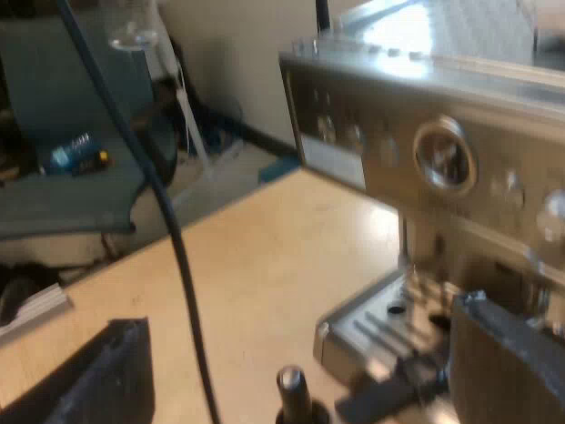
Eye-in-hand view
(1) Identify the one closer to the camera: the wooden table seen at x=247, y=257 or the dark chair seen at x=65, y=179.
Solution: the wooden table
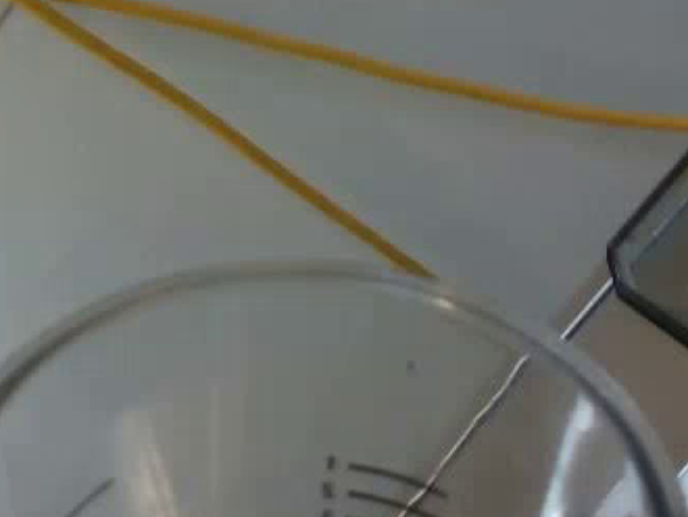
(2) Identify the one closer to the camera: the spot at x=197, y=359 or the spot at x=71, y=263.
Solution: the spot at x=197, y=359
